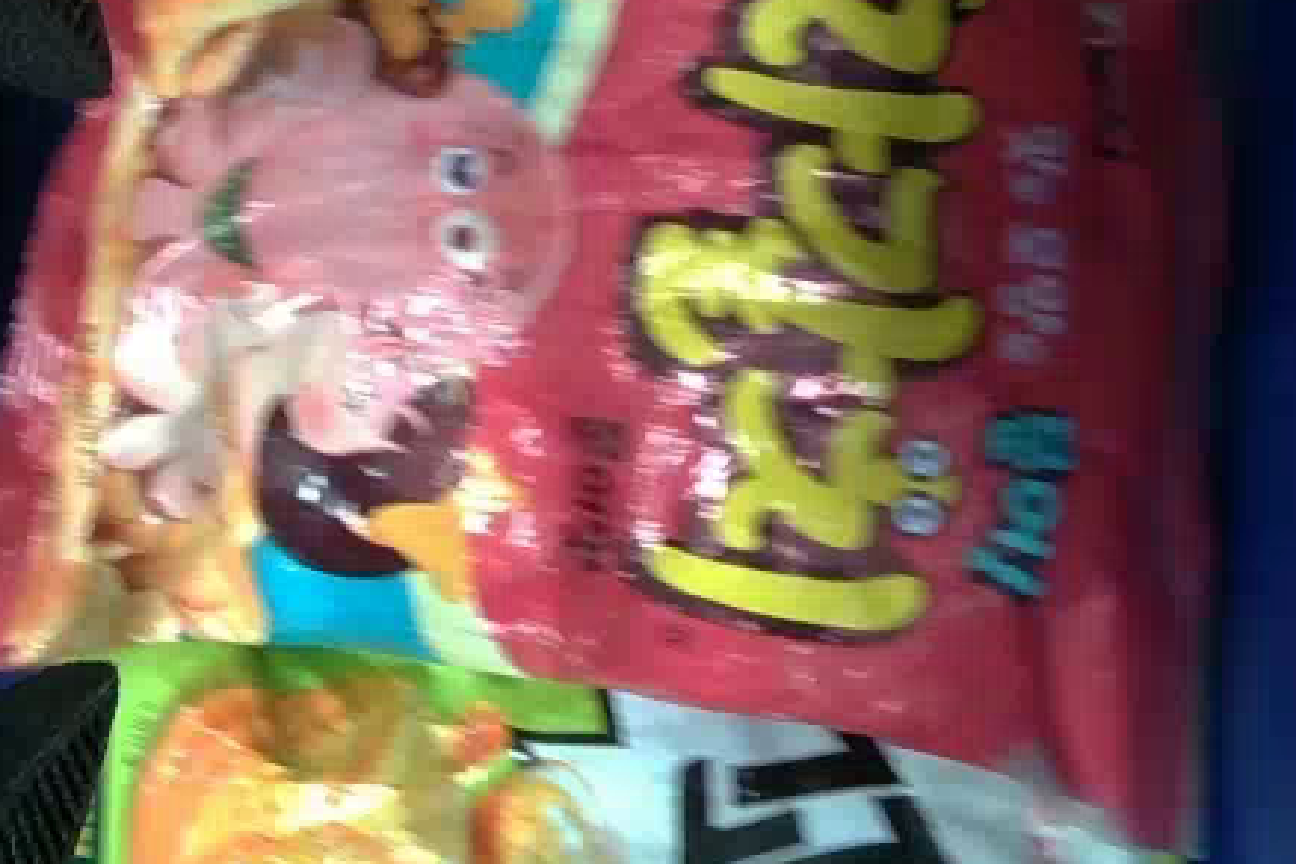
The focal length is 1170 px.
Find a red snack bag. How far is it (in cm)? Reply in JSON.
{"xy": [575, 285], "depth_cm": 20.1}
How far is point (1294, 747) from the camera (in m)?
0.193
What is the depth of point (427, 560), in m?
0.210
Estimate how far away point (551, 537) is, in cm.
20.4
